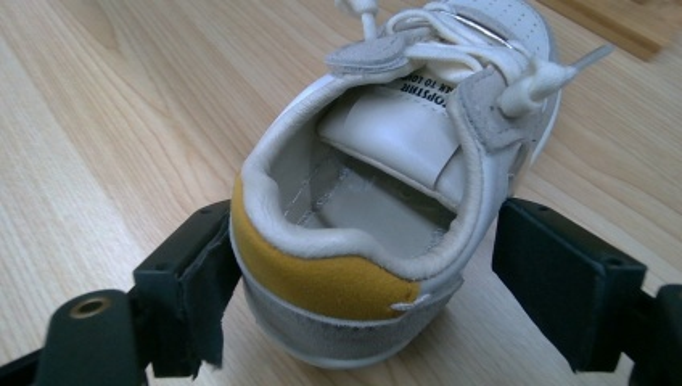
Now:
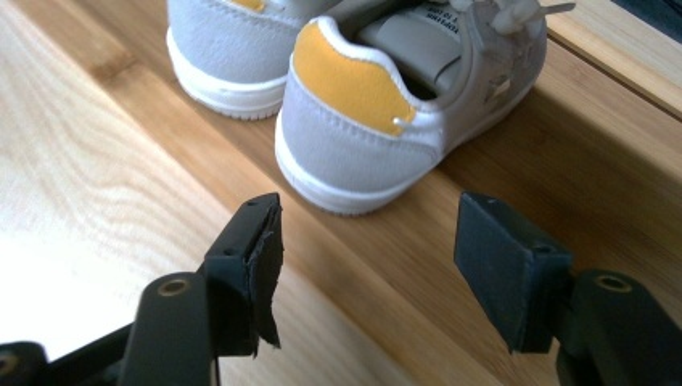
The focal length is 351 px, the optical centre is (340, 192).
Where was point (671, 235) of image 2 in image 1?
out of view
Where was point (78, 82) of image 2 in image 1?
out of view
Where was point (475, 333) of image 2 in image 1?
out of view
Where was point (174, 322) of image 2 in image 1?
on the gripper
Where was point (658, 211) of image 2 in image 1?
out of view
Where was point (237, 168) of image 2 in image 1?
out of view
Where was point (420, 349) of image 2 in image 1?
out of view
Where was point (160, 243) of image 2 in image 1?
out of view
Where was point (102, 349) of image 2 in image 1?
on the gripper
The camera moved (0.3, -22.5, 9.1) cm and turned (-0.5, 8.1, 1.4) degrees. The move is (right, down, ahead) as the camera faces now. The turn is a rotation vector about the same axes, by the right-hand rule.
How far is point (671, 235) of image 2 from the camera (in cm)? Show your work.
Same point in image 1: out of view, so can't triangulate
Estimated depth ≈ 16.8 cm
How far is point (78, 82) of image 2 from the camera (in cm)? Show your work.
Same point in image 1: out of view, so can't triangulate
Estimated depth ≈ 16.1 cm
